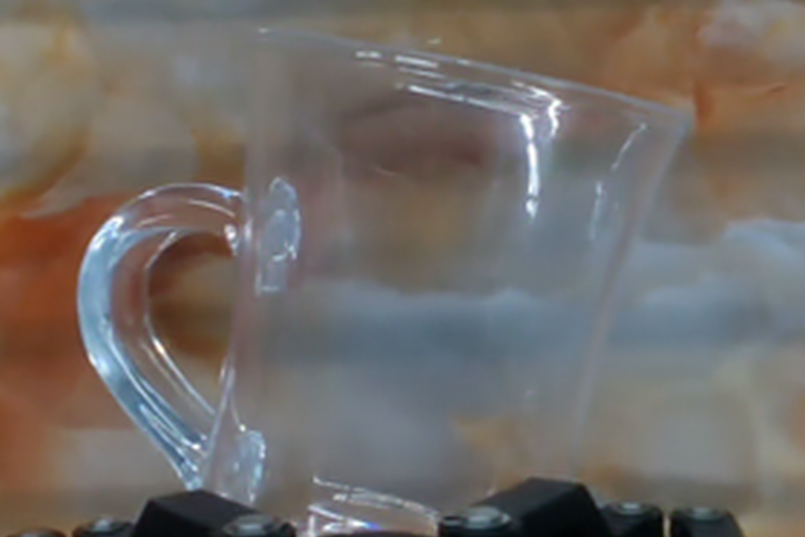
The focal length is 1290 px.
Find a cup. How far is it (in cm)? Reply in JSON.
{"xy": [426, 225], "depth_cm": 30.8}
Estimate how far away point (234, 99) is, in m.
0.312
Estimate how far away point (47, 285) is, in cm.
31.1
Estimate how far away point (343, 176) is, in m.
0.310
